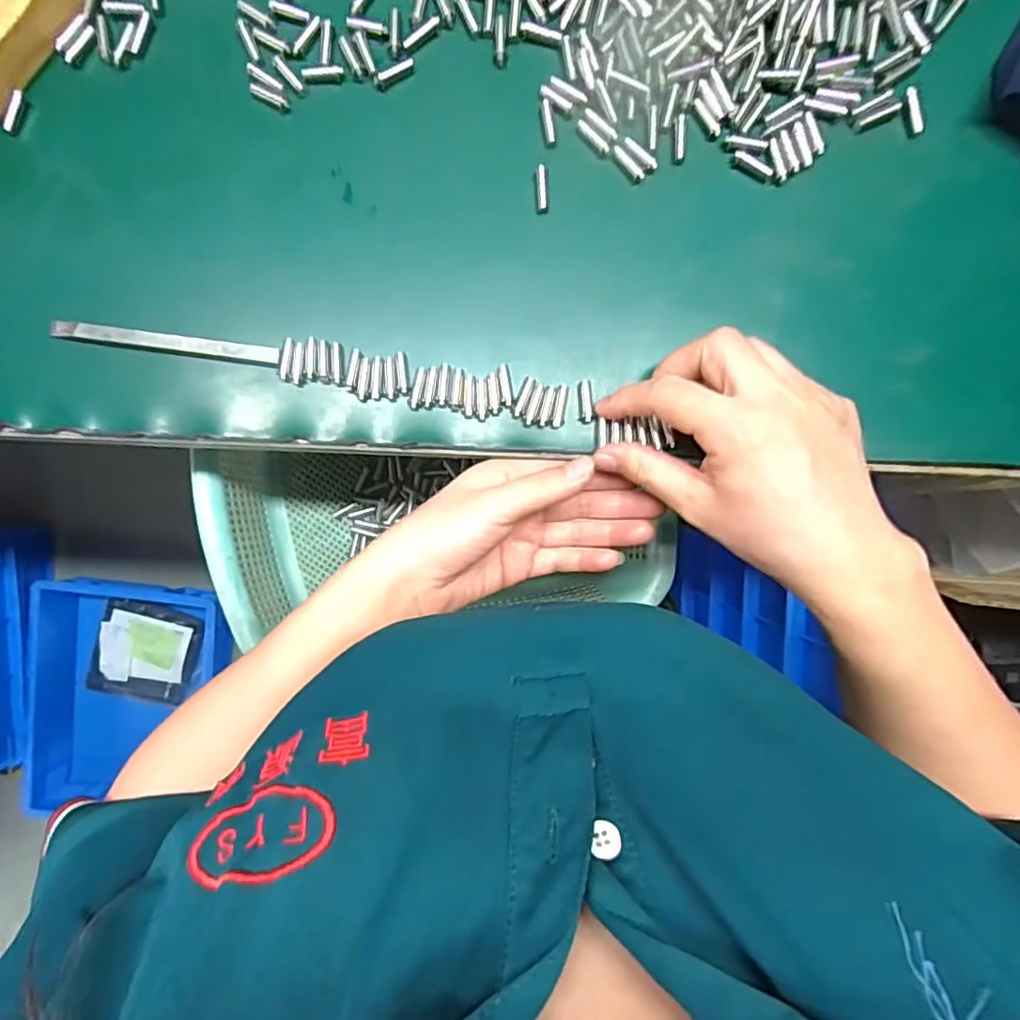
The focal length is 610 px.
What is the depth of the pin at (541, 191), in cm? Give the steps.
Endpoints: (540, 163), (542, 214)
Physical size ≈ 2.6 cm
Size in the image = √((542 - 540)² + (214 - 163)²) = 51 px
Depth = focal length · physical size / size in the image = 610 · 2.6 / 51 = 31.1 cm
